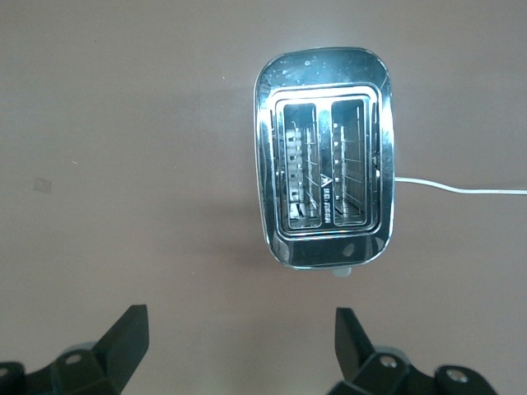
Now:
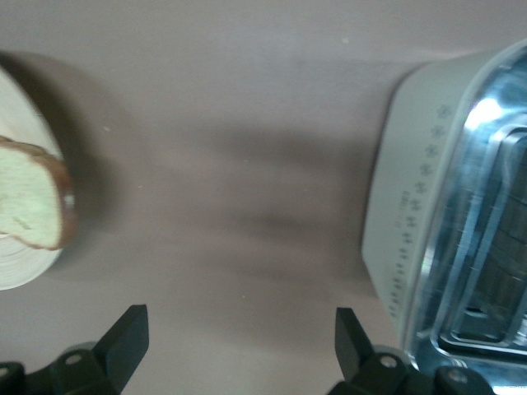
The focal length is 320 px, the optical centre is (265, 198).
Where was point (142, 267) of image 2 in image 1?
[113, 264]
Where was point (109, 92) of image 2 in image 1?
[74, 137]
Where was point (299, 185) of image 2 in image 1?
[215, 178]
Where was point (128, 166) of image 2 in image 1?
[94, 187]
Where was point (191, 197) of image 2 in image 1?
[142, 201]
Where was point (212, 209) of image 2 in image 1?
[158, 207]
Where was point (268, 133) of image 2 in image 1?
[187, 146]
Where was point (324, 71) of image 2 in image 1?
[214, 98]
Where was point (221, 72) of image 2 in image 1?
[148, 111]
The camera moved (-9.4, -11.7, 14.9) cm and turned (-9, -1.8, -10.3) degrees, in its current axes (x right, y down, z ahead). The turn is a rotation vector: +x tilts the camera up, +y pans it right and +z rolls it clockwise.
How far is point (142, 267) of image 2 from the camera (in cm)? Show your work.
Match in image 1: (113, 264)
Lens distortion: small
With the camera's turn undone = (113, 264) rotated by (9, 1.8, 10.3) degrees = (122, 186)
Disparity in y = 186 − 267 = -81 px
Pixels from centre = 186 − 198 = -12 px
Depth = (focal length × move down − pixels from centre × move ahead) / disparity = (320 × (-11.7) − (-12) × 14.9) / (-81) = (-3744 − (-178.8)) / (-81) = -3565.2 / (-81) = 44.0 cm
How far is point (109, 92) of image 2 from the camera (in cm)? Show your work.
Match in image 1: (74, 137)
Lens distortion: small
With the camera's turn undone = (74, 137) rotated by (9, 1.8, 10.3) degrees = (97, 51)
Disparity in y = 51 − 92 = -41 px
Pixels from centre = 51 − 198 = -147 px
Depth = (focal length × move down − pixels from centre × move ahead) / disparity = (320 × (-11.7) − (-147) × 14.9) / (-41) = (-3744 − (-2190.3)) / (-41) = -1553.7 / (-41) = 37.9 cm
